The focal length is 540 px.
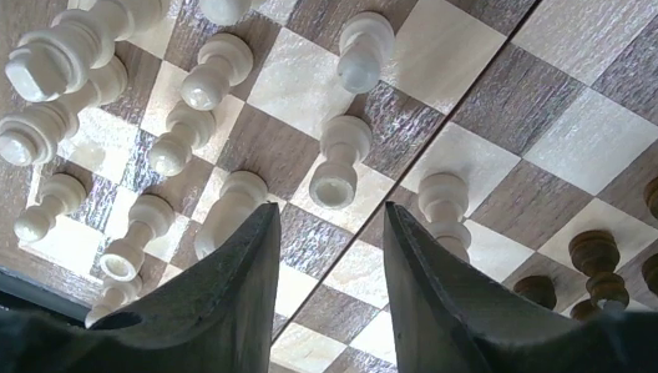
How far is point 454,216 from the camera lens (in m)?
0.17

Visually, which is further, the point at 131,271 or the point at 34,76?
the point at 131,271

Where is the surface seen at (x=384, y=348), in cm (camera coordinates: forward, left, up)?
(24.5, -2.5, -7.2)

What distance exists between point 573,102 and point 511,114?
0.060ft

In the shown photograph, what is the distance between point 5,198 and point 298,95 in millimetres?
139

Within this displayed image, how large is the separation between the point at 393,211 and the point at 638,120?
8.4cm

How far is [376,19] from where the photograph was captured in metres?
0.15

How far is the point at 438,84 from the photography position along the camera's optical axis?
0.529ft

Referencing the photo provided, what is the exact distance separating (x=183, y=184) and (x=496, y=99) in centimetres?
11.6

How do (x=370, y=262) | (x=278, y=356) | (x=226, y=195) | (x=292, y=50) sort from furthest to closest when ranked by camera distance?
(x=278, y=356) → (x=370, y=262) → (x=226, y=195) → (x=292, y=50)

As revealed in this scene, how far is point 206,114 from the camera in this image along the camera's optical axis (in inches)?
7.02

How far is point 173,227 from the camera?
0.718ft

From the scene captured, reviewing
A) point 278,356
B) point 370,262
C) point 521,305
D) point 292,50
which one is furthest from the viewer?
point 278,356

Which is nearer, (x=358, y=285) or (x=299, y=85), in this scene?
(x=299, y=85)

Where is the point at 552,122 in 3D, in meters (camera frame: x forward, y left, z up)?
(0.164, -0.069, 0.020)

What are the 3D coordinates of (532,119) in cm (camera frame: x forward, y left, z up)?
(16.4, -6.3, 2.1)

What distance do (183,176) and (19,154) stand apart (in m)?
0.07

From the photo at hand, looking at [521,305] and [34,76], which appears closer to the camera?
[521,305]

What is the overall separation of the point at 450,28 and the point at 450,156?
45 mm

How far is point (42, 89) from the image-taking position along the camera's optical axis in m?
0.12

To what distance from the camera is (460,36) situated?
0.495 ft

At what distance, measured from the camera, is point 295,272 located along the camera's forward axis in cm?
22.3

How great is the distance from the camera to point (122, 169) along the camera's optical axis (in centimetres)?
20.4
